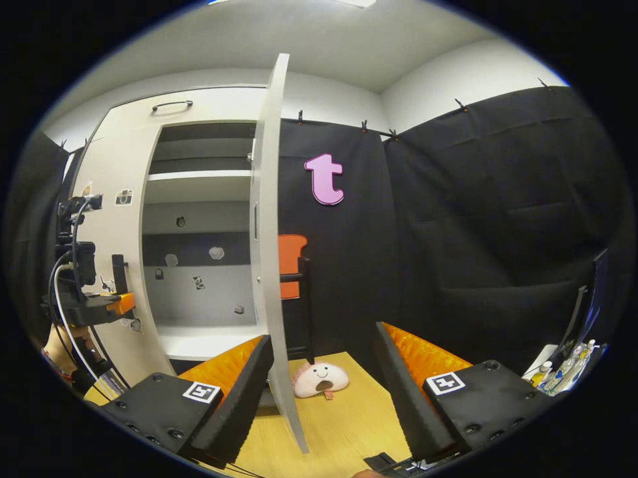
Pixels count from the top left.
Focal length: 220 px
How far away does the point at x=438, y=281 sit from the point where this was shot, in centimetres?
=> About 89.8 centimetres.
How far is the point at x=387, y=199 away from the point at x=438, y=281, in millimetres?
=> About 544 millimetres.
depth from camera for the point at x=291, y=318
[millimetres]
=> About 749 millimetres.
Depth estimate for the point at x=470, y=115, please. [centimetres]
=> About 64.8 centimetres.
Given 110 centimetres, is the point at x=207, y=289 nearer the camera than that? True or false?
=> True.
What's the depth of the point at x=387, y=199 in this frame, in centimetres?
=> About 105.9 centimetres.
